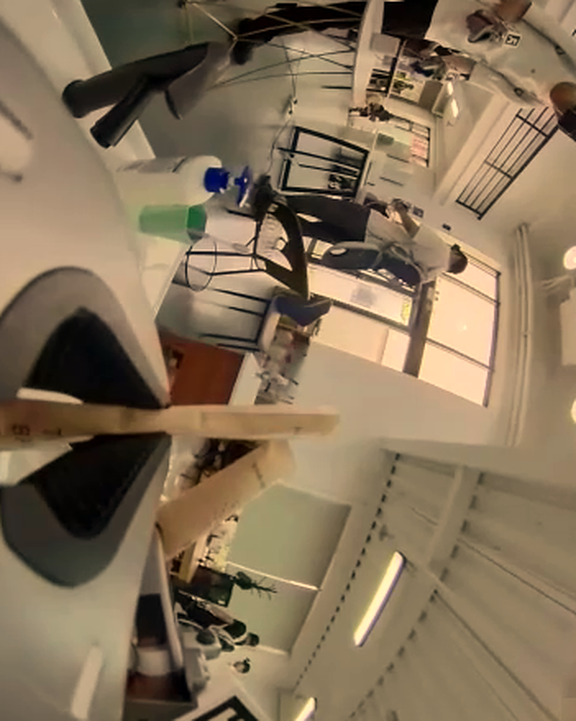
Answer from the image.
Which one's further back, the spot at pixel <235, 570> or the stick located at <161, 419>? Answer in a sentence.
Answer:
As for the spot at pixel <235, 570> and the stick located at <161, 419>, the farther away is the spot at pixel <235, 570>.
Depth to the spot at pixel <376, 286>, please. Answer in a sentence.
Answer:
The distance between the lens and the spot at pixel <376, 286> is 4.84 m.
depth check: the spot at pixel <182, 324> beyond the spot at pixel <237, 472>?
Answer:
Yes.
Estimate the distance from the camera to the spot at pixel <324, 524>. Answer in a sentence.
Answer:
The camera sees the spot at pixel <324, 524> at a depth of 3.55 m.
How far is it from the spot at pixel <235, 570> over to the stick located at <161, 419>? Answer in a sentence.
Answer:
The segment joining the spot at pixel <235, 570> and the stick located at <161, 419> has a length of 4.93 m.
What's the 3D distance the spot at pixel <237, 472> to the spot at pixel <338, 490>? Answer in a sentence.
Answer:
The straight-line distance between the spot at pixel <237, 472> and the spot at pixel <338, 490> is 4.12 m.
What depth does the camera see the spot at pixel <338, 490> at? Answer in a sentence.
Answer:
From the lens, the spot at pixel <338, 490> is about 3.66 m away.
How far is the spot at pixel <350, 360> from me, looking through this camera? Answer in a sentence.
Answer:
The spot at pixel <350, 360> has a depth from the camera of 4.12 m.
